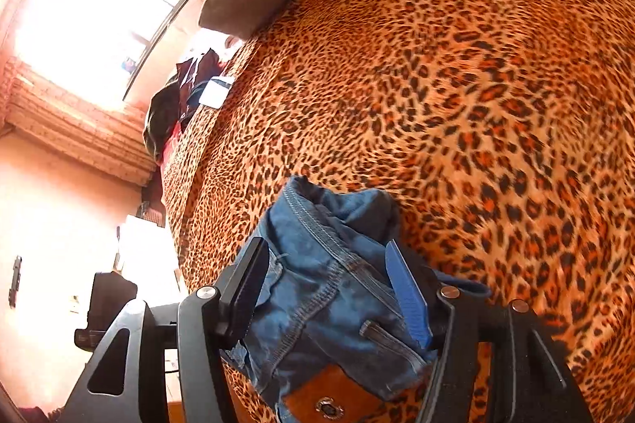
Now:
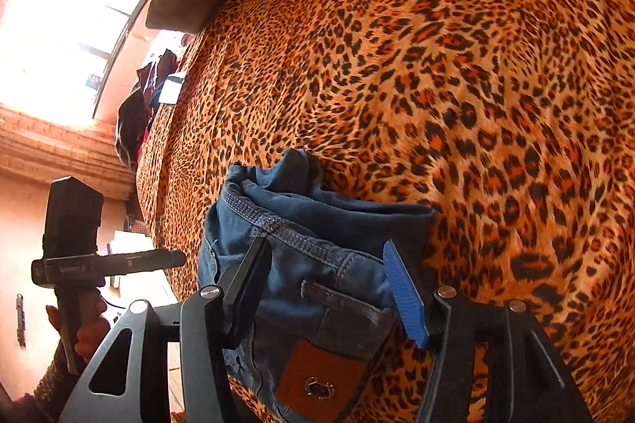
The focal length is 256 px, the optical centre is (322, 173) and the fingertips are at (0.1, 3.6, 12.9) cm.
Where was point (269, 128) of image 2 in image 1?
[324, 157]
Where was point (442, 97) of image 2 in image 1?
[500, 162]
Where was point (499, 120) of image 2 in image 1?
[546, 192]
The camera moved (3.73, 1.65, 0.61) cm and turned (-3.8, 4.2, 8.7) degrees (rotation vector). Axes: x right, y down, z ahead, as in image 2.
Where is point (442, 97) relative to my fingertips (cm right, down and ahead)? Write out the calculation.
In image 1: (500, 162)
Lens distortion: too large to triangulate
Depth by eye ≈ 17.6 cm
Right of the camera ≈ 9.3 cm
Down from the camera ≈ -5.9 cm
Offset = (right, down, depth) - fingertips = (9.3, -5.9, 17.6) - (0.1, 3.6, 12.9) = (9.2, -9.5, 4.7) cm
Is that point where the fingertips would close? no
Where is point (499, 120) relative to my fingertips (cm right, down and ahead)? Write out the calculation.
In image 1: (546, 192)
Lens distortion: too large to triangulate
Depth by eye ≈ 14.7 cm
Right of the camera ≈ 12.7 cm
Down from the camera ≈ -3.8 cm
Offset = (right, down, depth) - fingertips = (12.7, -3.8, 14.7) - (0.1, 3.6, 12.9) = (12.6, -7.4, 1.8) cm
Is that point where the fingertips would close? no
